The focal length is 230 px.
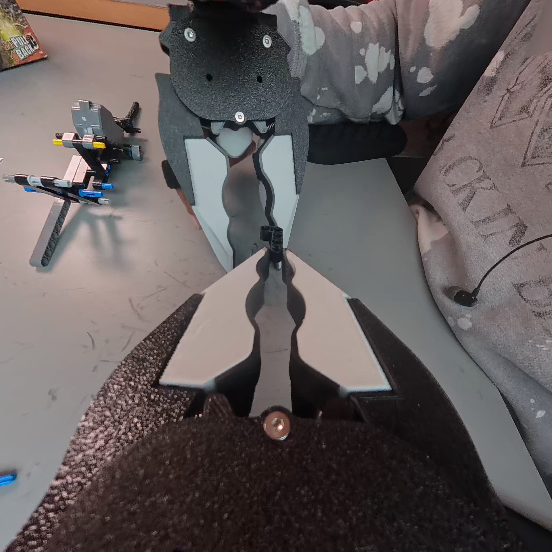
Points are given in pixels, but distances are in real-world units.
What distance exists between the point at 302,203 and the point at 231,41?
14.9 centimetres

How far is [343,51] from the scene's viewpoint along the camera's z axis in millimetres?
245

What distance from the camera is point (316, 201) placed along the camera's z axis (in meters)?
0.265

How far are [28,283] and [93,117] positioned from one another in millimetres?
157

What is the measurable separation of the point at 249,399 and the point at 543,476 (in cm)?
22.2

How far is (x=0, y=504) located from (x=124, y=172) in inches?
10.53

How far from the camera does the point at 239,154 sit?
0.600 ft

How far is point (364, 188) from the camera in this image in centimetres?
28.8

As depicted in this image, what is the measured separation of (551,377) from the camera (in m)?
0.147

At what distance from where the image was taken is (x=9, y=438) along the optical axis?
133 millimetres

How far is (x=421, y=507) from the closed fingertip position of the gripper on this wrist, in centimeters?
12.7

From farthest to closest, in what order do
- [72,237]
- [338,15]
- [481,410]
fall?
[338,15], [72,237], [481,410]

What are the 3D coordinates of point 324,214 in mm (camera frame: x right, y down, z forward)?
(54, -69, 257)

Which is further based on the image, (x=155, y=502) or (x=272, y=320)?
(x=272, y=320)

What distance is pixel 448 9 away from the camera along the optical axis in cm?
22.7

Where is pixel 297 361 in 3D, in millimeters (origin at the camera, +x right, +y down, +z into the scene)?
(7, 26, 71)

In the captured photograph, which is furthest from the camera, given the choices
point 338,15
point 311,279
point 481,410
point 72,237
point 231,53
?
point 338,15

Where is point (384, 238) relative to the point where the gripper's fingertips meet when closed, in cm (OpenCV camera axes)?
(11.7, -2.6, 9.6)

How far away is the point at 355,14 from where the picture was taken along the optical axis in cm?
24.7

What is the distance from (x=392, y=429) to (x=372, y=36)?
36.2 centimetres

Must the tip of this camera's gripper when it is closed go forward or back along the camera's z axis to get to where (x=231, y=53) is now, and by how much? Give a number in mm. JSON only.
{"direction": "back", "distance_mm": 18}

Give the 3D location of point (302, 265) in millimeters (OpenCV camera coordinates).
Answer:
(14, -5, 117)

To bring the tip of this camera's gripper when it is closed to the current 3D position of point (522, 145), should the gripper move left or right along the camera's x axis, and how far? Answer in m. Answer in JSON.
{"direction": "right", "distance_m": 0.183}

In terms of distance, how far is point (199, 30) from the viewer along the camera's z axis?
0.127m

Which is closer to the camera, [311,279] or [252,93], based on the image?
[311,279]

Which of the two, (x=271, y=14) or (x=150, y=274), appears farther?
(x=150, y=274)

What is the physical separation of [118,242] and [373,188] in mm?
286
